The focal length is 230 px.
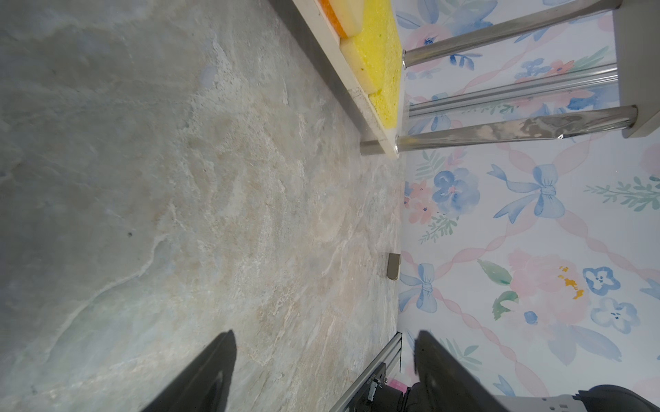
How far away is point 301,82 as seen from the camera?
272 mm

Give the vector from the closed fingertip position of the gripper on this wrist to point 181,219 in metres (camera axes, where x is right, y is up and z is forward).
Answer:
(-0.099, 0.046, 0.066)

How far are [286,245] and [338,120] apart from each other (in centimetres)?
20.4

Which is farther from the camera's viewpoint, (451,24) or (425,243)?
(425,243)

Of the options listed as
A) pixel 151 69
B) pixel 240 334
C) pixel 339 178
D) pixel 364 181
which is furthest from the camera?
pixel 364 181

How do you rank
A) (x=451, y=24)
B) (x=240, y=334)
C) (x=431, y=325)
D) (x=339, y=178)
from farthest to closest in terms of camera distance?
(x=431, y=325) > (x=451, y=24) > (x=339, y=178) > (x=240, y=334)

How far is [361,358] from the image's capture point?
18.10 inches

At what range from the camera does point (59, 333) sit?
11.2cm

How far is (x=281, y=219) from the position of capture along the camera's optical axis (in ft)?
0.812

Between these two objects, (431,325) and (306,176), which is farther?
(431,325)

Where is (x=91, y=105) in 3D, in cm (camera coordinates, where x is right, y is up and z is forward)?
(-12.2, 5.2, 12.0)

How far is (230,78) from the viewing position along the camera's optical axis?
0.191 meters

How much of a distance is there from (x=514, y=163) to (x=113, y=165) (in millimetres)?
885

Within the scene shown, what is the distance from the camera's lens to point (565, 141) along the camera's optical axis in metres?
0.633

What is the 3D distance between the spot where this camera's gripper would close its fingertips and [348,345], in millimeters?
357

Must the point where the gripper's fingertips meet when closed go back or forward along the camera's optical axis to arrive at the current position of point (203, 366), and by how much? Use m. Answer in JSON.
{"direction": "back", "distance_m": 0.022}

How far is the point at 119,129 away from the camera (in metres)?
0.131

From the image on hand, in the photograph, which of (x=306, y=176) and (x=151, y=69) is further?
(x=306, y=176)

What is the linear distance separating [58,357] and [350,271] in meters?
0.340

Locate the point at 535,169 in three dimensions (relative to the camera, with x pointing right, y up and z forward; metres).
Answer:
(0.600, 0.112, 0.655)

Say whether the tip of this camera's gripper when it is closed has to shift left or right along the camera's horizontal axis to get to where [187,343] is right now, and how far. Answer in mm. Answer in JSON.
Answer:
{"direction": "left", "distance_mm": 98}

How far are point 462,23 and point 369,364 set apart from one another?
2.471 ft

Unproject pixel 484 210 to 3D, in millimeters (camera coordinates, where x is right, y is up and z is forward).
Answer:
(487, 4, 701)

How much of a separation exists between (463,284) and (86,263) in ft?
2.668

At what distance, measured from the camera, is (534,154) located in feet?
2.176

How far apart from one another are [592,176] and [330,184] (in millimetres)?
728

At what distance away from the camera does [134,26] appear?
0.135 metres
